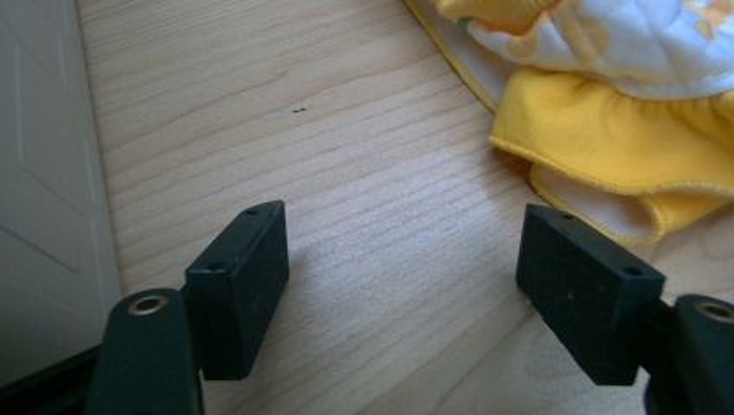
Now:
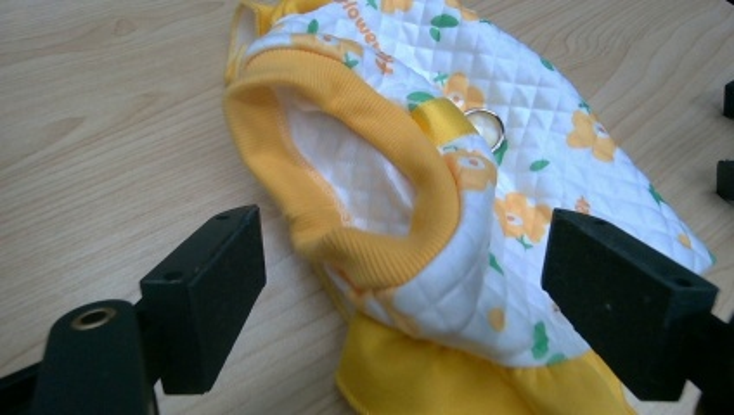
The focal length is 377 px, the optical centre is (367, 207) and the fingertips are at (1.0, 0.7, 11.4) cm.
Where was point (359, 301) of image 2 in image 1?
[524, 43]
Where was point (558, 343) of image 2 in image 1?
out of view
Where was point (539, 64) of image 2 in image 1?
out of view
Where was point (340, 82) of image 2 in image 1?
out of view
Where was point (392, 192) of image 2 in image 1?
out of view
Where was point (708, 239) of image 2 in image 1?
out of view
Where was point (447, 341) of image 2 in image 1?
[643, 56]
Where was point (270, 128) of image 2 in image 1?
out of view
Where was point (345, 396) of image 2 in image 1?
[504, 148]
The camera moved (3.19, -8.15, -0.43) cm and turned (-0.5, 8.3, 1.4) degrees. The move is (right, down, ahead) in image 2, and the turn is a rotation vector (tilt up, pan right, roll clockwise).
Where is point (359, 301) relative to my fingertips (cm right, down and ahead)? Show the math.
Match in image 1: (524, 43)
Lens distortion: small
With the camera's turn undone = (524, 43) rotated by (0.5, -8.3, -1.4) degrees = (460, 44)
Shift in y = 44 - 301 = -257 px
Pixels from centre = 44 - 207 = -163 px
Depth = (focal length · move down - pixels from centre · move ahead) / shift = (377 · (-8.15) - (-163) · (-0.43)) / (-257) = (-3072.55 - 70.09) / (-257) = -3142.64 / (-257) = 12.2 cm
Right of the camera = (x - centre x) · depth / focal length = (359 - 367) · 12.2 / 377 = -0.3 cm
Down from the camera = (y - centre y) · depth / focal length = (301 - 207) · 12.2 / 377 = 3.0 cm
From the fingertips = (right, down, depth) - fingertips = (-0.3, 3.0, 12.2) - (1.0, 0.7, 11.4) = (-1.3, 2.3, 0.8) cm
Between the fingers? no
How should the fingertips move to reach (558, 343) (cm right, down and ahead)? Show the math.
Match in image 1: out of view, so can't triangulate
Depth by eye ≈ 11.4 cm
Right of the camera = (x - centre x) · depth / focal length = (558 - 367) · 11.4 / 377 = 5.8 cm
Down from the camera = (y - centre y) · depth / focal length = (343 - 207) · 11.4 / 377 = 4.1 cm
From the fingertips = (right, down, depth) - fingertips = (5.8, 4.1, 11.4) - (1.0, 0.7, 11.4) = (4.8, 3.4, 0.0) cm
Between the fingers? no
